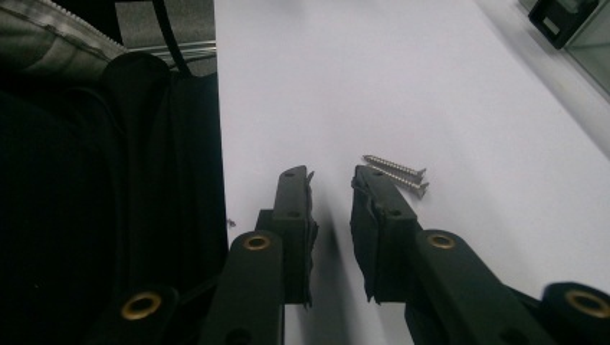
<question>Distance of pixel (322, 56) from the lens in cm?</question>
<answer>Approximately 16.1 centimetres.</answer>
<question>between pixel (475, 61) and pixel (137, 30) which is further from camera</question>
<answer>Pixel (137, 30).</answer>
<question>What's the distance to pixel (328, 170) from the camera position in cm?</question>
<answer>Approximately 12.5 centimetres.</answer>
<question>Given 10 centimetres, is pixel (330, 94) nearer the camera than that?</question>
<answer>No.</answer>
